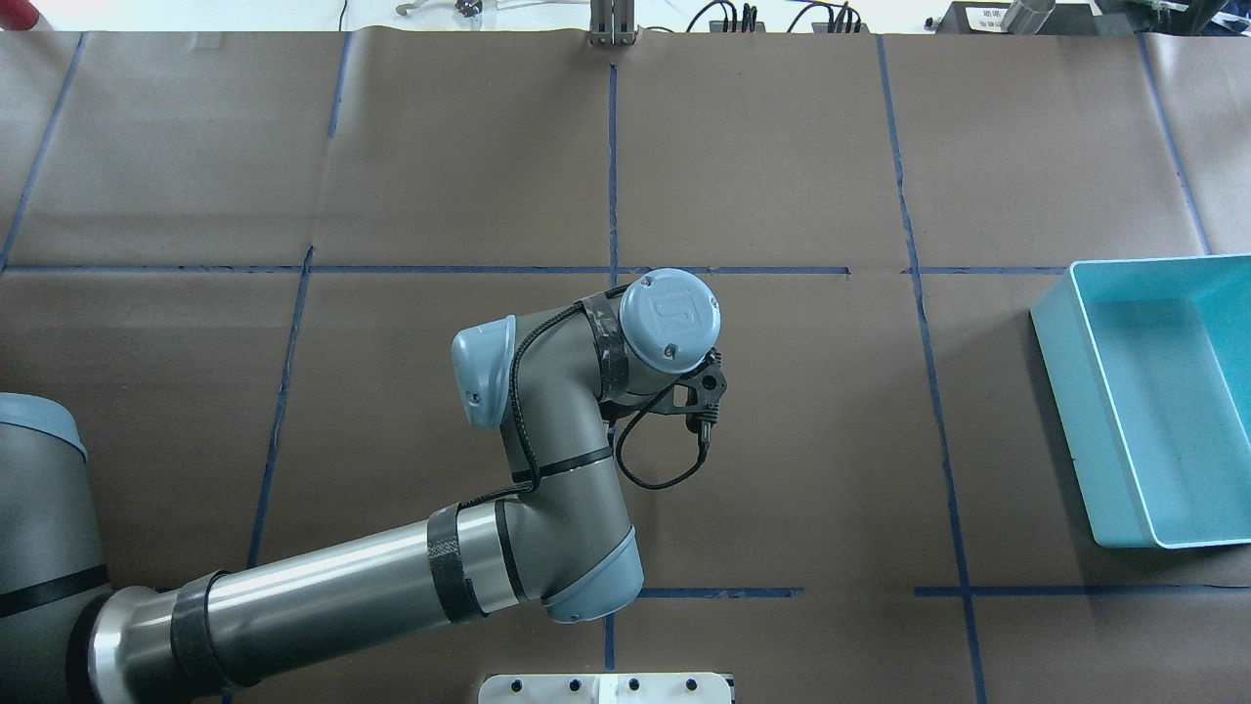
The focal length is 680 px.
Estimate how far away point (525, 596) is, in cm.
47.8
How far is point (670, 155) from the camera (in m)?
0.970
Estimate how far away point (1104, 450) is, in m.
0.750
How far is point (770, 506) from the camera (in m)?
0.791
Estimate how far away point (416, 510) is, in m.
0.789
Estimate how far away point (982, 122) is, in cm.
98.5
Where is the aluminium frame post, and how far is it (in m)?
(611, 22), 0.991 m
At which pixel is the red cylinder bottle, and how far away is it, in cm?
(15, 15), 114.1 cm
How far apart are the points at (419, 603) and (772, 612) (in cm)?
43.7
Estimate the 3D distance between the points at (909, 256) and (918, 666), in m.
0.497
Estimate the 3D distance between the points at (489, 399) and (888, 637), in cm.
54.1
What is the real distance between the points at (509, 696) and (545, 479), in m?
0.362
